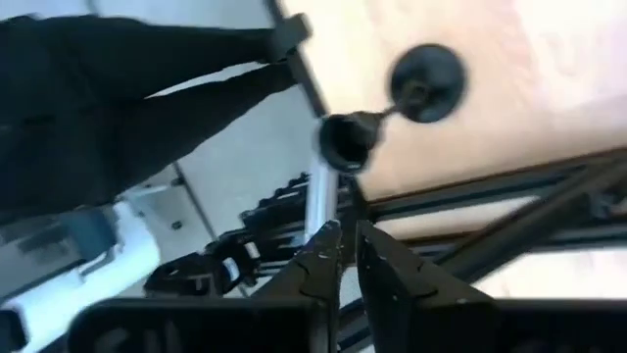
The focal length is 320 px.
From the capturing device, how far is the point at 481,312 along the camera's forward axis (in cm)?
3.9

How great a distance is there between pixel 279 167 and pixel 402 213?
1207mm

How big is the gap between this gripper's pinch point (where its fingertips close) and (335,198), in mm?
220

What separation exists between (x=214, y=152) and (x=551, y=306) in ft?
5.923

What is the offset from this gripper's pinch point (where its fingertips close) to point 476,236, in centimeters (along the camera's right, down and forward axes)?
(9.5, 1.9, 9.8)

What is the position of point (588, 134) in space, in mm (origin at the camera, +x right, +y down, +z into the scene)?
(207, -34, 239)

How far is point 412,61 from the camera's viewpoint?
279 millimetres

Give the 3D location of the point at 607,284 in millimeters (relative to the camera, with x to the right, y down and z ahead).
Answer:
(247, 89, 267)

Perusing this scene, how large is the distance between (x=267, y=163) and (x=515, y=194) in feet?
4.402

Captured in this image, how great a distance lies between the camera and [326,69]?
0.333 meters

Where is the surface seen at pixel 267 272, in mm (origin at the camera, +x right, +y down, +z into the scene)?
(-75, 148, 507)

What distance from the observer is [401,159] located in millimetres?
330

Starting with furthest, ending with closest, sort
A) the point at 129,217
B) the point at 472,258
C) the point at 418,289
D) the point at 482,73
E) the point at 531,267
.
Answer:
the point at 129,217 > the point at 531,267 > the point at 482,73 > the point at 472,258 > the point at 418,289

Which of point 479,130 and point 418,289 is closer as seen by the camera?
point 418,289

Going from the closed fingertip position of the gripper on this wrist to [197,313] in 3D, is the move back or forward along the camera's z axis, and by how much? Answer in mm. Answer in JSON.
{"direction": "back", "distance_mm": 73}

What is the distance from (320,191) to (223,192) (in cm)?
160.0

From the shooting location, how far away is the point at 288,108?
134.6 centimetres

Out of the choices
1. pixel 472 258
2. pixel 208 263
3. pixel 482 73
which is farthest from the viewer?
pixel 208 263

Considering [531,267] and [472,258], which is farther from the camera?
[531,267]

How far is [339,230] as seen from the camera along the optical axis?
0.097 meters

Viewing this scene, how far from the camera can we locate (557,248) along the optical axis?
266 mm

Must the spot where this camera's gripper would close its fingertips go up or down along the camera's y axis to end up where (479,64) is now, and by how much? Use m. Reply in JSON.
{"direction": "up", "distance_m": 0.112}

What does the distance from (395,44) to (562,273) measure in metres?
0.255

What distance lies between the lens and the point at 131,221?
2183 millimetres

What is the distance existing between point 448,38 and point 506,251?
175 millimetres

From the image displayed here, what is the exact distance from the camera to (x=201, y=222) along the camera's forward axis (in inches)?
80.85

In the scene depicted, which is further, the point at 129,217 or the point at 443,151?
the point at 129,217
